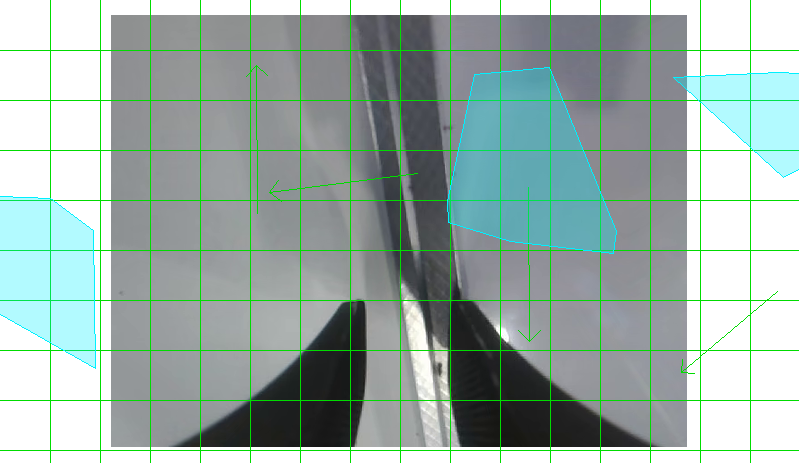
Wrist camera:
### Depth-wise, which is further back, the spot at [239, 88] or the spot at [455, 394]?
Out of the spot at [239, 88] and the spot at [455, 394], the one further from the camera is the spot at [239, 88].

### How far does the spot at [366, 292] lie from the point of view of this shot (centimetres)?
Measured from the camera, the spot at [366, 292] is 14.9 cm away.

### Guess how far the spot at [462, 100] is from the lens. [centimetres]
The z-distance from the camera to the spot at [462, 100] is 12.4 cm.

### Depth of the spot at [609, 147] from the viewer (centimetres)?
The z-distance from the camera to the spot at [609, 147] is 13.0 cm.

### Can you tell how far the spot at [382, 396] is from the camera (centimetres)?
The z-distance from the camera to the spot at [382, 396] is 16.8 cm.

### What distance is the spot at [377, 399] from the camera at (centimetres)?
Looking through the camera, the spot at [377, 399] is about 16.9 cm away.

